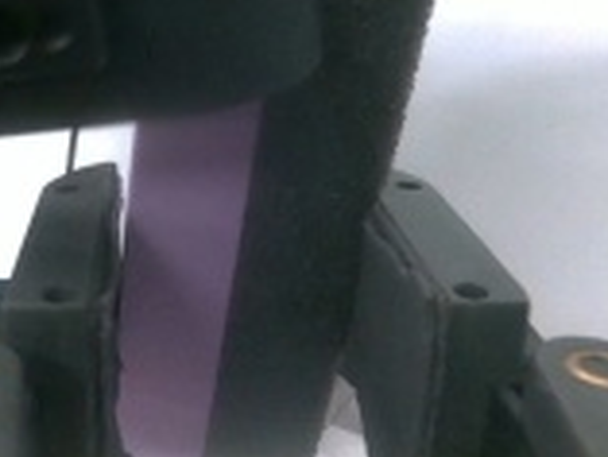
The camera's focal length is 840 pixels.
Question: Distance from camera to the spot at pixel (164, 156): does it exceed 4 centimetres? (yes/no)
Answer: Yes

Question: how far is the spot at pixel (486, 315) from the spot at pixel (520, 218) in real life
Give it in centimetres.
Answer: 9.9

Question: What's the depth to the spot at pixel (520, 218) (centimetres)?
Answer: 18.5

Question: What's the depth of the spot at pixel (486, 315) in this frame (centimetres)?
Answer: 9.0

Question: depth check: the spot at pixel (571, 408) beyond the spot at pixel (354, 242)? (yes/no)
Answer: No

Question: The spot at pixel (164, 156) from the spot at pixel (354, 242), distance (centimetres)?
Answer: 2.6

